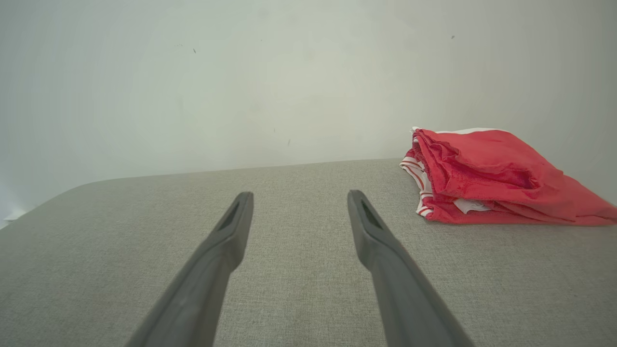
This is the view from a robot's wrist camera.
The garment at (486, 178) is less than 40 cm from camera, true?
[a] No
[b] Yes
[b] Yes
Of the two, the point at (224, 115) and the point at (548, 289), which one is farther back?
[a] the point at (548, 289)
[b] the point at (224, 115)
[b] the point at (224, 115)
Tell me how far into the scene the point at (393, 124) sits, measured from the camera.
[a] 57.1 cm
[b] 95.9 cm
[a] 57.1 cm
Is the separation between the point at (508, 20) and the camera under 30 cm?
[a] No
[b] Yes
[a] No
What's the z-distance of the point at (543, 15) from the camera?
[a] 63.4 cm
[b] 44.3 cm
[b] 44.3 cm
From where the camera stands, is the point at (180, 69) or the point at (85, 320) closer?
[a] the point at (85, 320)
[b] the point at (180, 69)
[a] the point at (85, 320)
